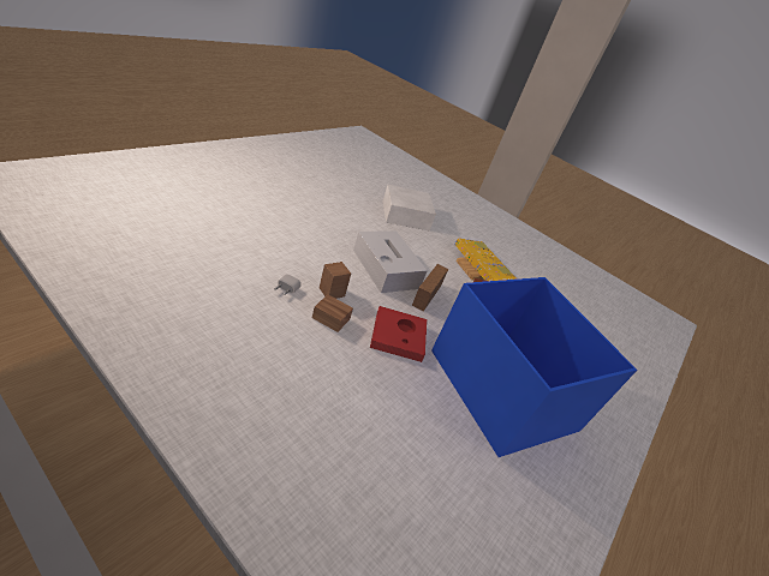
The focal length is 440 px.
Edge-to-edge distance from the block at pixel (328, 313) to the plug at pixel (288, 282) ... 5.6cm
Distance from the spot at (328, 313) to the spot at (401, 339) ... 13.0cm
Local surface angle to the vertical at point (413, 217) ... 0°
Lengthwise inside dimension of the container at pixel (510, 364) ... 20.0cm
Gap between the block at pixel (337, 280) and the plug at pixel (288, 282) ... 3.6cm
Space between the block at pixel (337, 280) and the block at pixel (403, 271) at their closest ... 7.7cm
